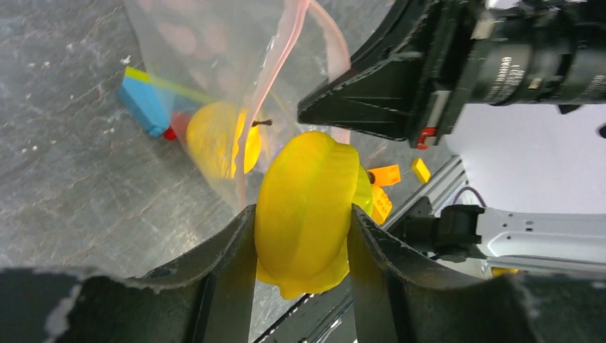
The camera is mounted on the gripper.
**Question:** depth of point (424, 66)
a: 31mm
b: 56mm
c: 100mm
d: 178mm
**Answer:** d

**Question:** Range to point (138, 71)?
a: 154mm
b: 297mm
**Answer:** b

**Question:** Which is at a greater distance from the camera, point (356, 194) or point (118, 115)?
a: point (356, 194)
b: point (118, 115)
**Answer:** b

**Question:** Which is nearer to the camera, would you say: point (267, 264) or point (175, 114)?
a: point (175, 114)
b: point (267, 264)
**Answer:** b

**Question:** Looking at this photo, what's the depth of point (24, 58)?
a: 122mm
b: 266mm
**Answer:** b

